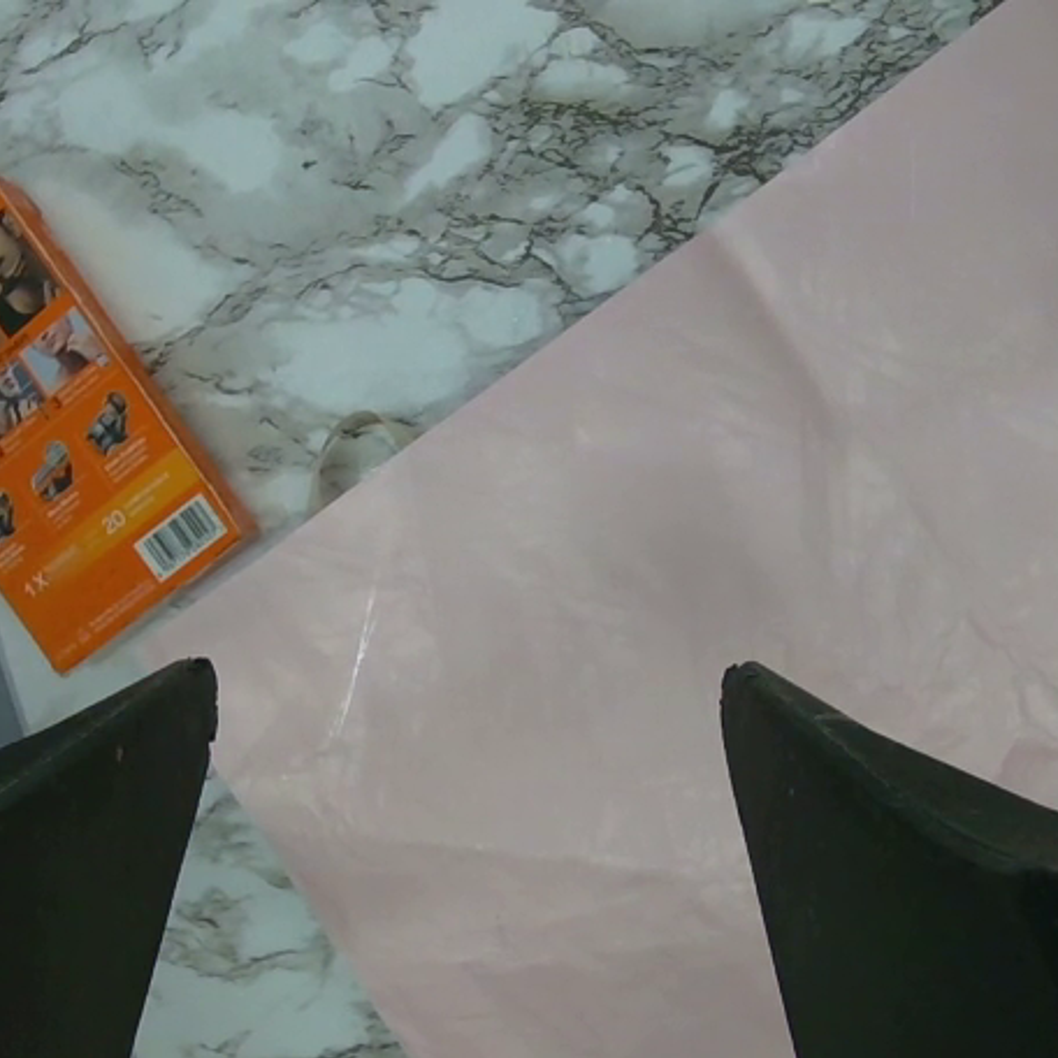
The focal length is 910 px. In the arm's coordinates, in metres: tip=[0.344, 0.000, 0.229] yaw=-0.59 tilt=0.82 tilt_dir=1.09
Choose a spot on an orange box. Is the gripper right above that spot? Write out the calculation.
Orange box: at (35, 418)
Spot straight below the gripper: (550, 584)
Error right in the image ≈ -0.200 m
Error up in the image ≈ 0.066 m
Image right, in the arm's axes = (cos(yaw), sin(yaw)) = (cos(-0.59), sin(-0.59)) = (0.831, -0.556)
Image up, in the arm's axes = (-sin(yaw), cos(yaw)) = (0.556, 0.831)
Move = error right * image right + error up * image up = -0.200 * (0.831, -0.556) + 0.066 * (0.556, 0.831) = (-0.130, 0.166) m
Target = tip + move = (0.344, 0.000) + (-0.130, 0.166) = (0.214, 0.166) m
Length of the move = sqrt((-0.130)^2 + 0.166^2) = 0.211 m
Lined up (within 0.02 m)? 0.211 >= 0.02, so no
